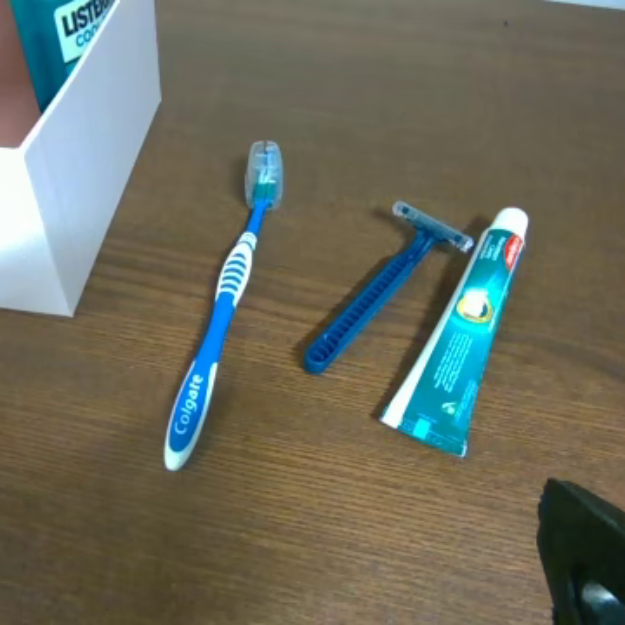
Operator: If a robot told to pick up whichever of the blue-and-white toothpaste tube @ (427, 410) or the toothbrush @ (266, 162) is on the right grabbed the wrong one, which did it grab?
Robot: the toothbrush
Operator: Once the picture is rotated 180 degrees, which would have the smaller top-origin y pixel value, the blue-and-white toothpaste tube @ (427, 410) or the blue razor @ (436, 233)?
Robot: the blue-and-white toothpaste tube
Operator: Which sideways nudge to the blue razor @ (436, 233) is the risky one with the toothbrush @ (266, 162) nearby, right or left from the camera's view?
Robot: left
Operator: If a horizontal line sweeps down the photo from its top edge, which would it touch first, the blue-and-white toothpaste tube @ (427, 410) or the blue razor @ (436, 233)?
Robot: the blue razor
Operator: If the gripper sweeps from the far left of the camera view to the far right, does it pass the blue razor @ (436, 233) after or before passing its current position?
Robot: after
